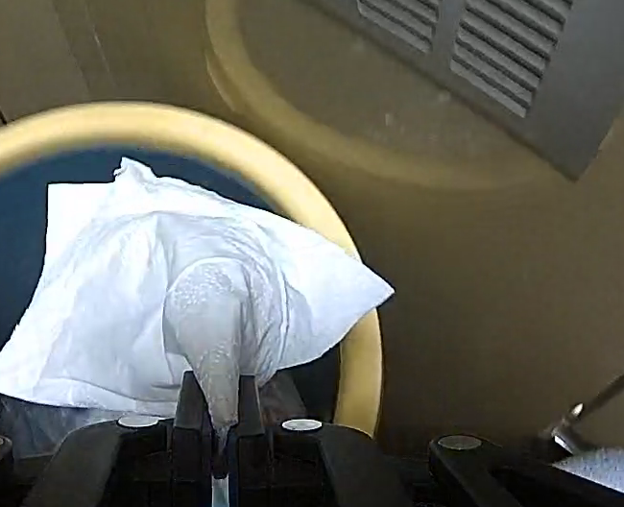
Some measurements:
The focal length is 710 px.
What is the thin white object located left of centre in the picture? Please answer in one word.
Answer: Napkin
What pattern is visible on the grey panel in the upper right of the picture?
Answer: The grey panel has rows of parallel slats, resembling a vent.
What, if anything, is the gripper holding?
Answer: The gripper is holding a white paper napkin.
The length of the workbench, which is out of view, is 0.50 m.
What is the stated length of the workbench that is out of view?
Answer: The stated length of the workbench is 0.50 m.
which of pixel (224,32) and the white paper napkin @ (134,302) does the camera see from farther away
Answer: Farther: pixel (224,32)
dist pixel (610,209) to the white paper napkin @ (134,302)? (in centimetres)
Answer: approx 15.8cm
